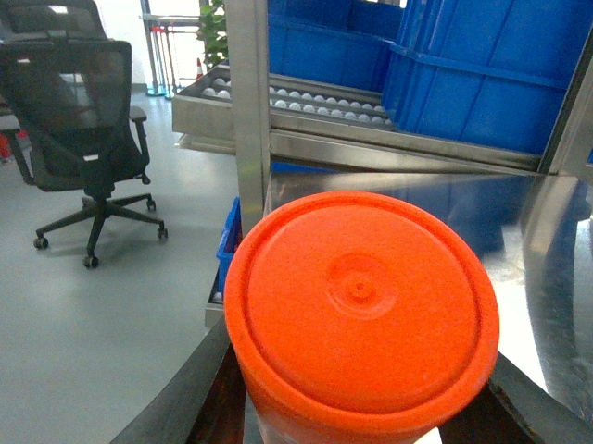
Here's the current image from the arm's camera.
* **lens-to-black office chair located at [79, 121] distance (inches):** 63
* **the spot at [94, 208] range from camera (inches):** 76
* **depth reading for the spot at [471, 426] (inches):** 3
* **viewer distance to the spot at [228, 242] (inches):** 41
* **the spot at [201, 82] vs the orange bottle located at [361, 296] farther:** spot at [201, 82]
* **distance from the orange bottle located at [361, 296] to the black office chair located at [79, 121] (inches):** 74
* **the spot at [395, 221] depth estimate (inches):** 3
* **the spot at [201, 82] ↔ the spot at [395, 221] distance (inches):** 38
